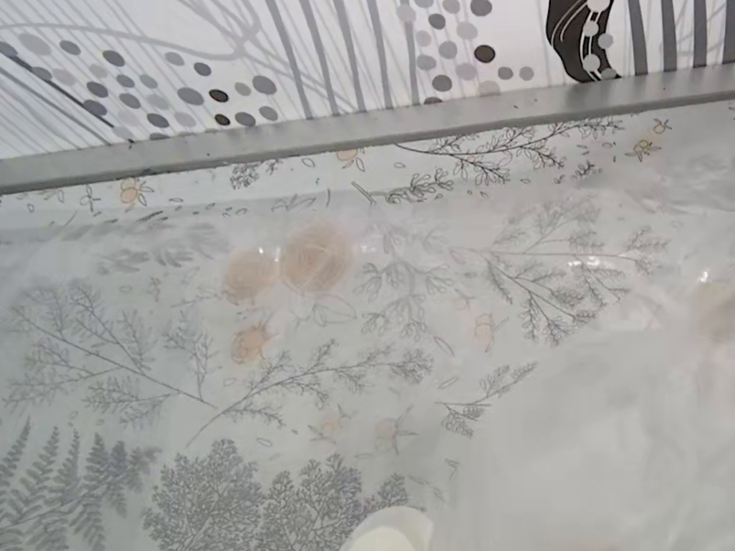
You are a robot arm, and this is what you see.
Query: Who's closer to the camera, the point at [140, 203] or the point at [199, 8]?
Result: the point at [199, 8]
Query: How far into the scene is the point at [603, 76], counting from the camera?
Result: 14.3 in
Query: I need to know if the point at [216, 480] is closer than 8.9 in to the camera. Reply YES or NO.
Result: NO
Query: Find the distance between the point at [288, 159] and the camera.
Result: 15.8 in
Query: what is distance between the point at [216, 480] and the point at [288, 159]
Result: 6.9 in
